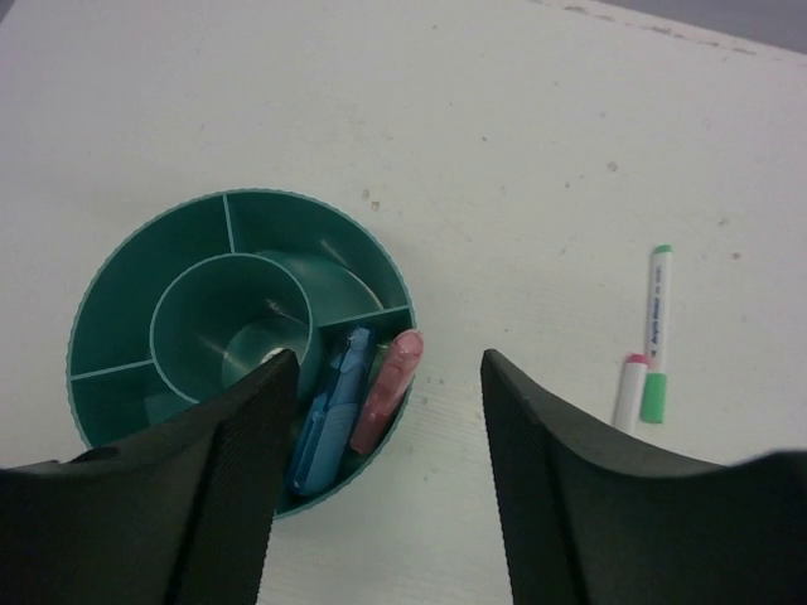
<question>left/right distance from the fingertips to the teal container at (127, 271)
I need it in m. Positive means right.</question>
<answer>-0.127</answer>
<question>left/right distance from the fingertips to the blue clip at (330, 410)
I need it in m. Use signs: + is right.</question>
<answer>-0.028</answer>
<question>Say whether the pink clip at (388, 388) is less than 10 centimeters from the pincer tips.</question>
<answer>yes</answer>
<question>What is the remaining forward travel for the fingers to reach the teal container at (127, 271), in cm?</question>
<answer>8.8</answer>
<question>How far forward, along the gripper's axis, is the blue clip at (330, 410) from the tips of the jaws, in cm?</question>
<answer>3.2</answer>
